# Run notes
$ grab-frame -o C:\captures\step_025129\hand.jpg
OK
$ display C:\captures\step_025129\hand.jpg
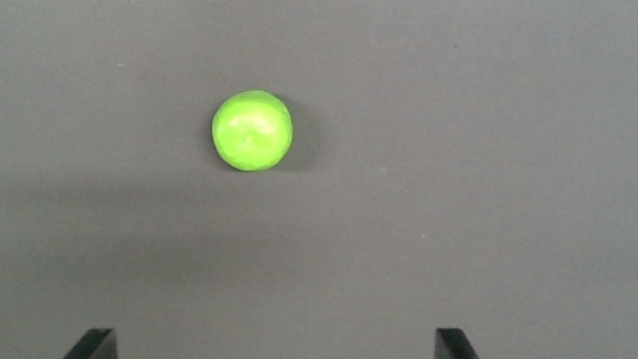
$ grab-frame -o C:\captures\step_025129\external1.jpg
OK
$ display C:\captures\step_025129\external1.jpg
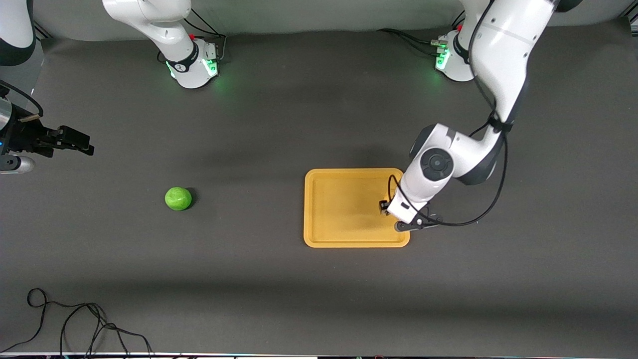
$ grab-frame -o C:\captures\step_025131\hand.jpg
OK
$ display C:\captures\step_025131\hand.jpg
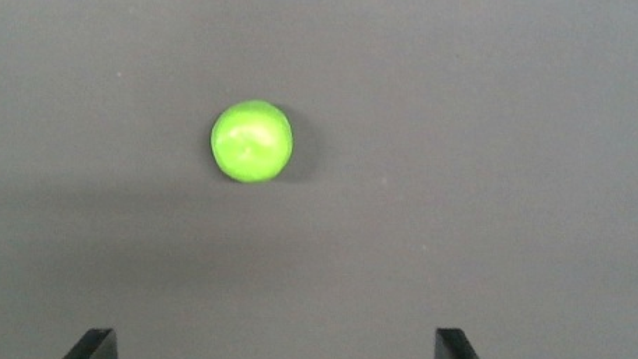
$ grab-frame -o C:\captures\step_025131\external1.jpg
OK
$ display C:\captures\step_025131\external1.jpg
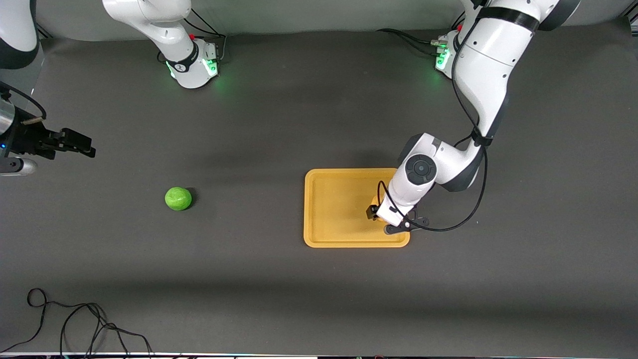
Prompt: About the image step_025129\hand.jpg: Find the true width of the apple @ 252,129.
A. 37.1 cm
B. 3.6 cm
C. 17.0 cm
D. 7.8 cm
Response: D.

